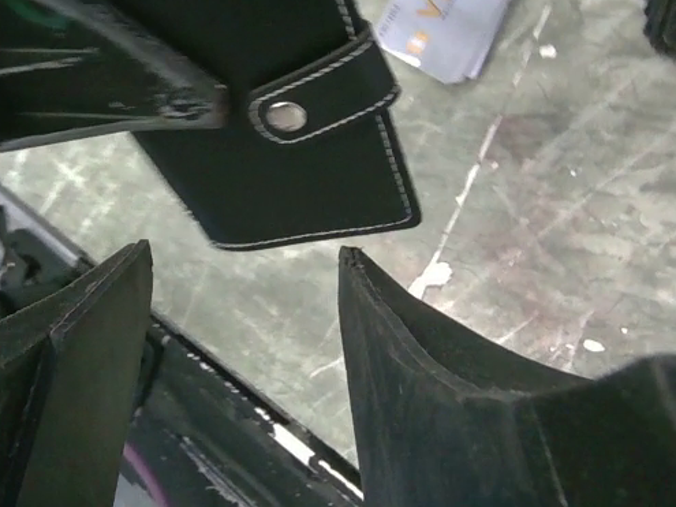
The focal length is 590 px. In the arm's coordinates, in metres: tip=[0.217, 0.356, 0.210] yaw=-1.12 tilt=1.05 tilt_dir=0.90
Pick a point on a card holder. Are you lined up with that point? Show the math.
Card holder: pixel (287, 178)
Going straight down, the gripper lands at: (483, 226)
Gap right in the picture ≈ -0.011 m
Gap up in the picture ≈ 0.021 m
Picture right, in the arm's axes = (cos(yaw), sin(yaw)) = (cos(-1.12), sin(-1.12)) = (0.436, -0.900)
Picture up, in the arm's axes = (-sin(yaw), cos(yaw)) = (0.900, 0.436)
Move = gap right · picture right + gap up · picture up = -0.011 · (0.436, -0.900) + 0.021 · (0.900, 0.436) = (0.014, 0.019) m
New position = tip + move = (0.217, 0.356) + (0.014, 0.019) = (0.231, 0.375) m
Distance to move = √(0.014² + 0.019²) = 0.024 m
Lined up (within 0.02 m)? 0.024 ≥ 0.02, so no
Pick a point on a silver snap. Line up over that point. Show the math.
Silver snap: pixel (287, 116)
Going straight down, the gripper lands at: (483, 226)
Gap right in the picture ≈ -0.002 m
Gap up in the picture ≈ 0.038 m
Picture right, in the arm's axes = (cos(yaw), sin(yaw)) = (cos(-1.12), sin(-1.12)) = (0.436, -0.900)
Picture up, in the arm's axes = (-sin(yaw), cos(yaw)) = (0.900, 0.436)
Move = gap right · picture right + gap up · picture up = -0.002 · (0.436, -0.900) + 0.038 · (0.900, 0.436) = (0.033, 0.018) m
New position = tip + move = (0.217, 0.356) + (0.033, 0.018) = (0.250, 0.374) m
Distance to move = √(0.033² + 0.018²) = 0.038 m
Lined up to begin with (within 0.02 m)? 0.038 ≥ 0.02, so no
